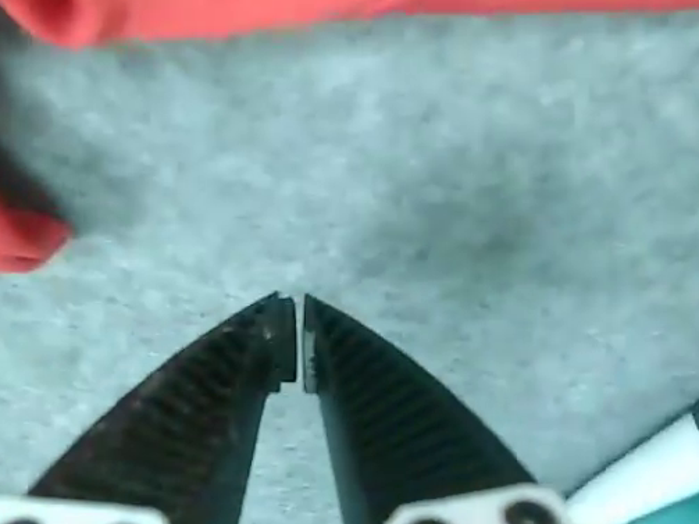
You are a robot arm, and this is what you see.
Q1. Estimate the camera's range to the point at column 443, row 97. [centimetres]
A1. 11.3

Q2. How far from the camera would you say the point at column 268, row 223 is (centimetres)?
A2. 13.3

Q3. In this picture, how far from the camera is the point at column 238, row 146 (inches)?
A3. 4.8

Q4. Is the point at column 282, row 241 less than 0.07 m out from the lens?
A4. Nope.

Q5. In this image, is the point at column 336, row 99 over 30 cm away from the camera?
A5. Nope.

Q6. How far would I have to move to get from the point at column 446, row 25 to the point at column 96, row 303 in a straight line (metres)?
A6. 0.102

